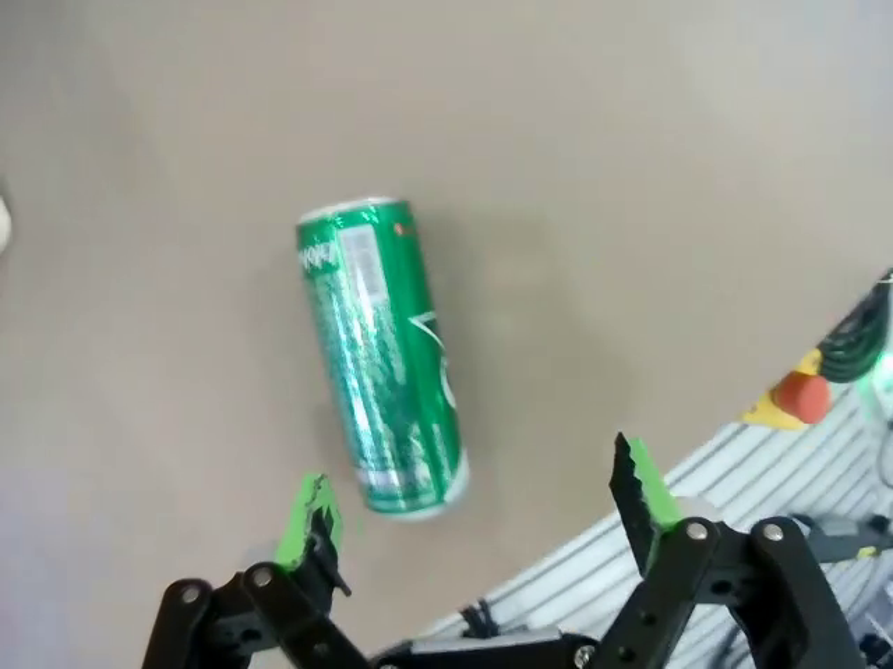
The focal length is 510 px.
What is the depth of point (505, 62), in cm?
23.2
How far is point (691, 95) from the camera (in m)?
0.24
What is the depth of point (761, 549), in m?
0.09
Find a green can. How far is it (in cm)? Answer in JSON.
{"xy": [357, 247], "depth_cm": 19.1}
